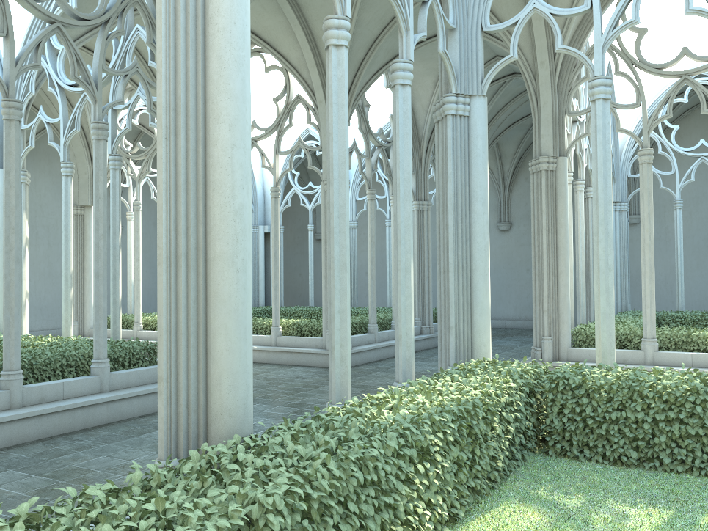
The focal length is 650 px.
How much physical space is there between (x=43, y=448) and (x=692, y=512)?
253 inches

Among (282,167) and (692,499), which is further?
(282,167)

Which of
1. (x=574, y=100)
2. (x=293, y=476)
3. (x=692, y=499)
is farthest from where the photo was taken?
(x=574, y=100)

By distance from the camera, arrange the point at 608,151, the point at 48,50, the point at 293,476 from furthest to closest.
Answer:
the point at 48,50 → the point at 608,151 → the point at 293,476

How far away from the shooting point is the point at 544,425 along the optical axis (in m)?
6.40

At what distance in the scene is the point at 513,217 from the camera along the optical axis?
2521 centimetres

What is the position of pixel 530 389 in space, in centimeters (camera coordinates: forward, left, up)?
(658, -178, -125)

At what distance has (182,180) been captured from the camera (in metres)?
3.81

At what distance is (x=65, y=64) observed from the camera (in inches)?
652

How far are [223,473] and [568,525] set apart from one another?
8.99ft

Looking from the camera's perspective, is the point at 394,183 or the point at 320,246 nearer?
the point at 394,183

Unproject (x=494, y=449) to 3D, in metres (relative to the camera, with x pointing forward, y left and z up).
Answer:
(6.02, -1.30, -1.70)

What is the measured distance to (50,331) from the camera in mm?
22110

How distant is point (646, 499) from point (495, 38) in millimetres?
12639

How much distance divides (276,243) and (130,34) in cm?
575

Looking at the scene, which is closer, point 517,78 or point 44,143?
point 517,78

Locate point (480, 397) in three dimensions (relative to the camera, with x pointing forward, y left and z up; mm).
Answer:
(5320, -1036, -1081)

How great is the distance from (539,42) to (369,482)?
33.0 ft

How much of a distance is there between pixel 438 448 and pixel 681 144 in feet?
70.8

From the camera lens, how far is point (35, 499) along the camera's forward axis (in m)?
2.66

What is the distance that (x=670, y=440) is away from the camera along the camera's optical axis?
593cm

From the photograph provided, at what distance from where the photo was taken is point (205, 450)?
3.54 m

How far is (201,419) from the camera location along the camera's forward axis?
383 cm
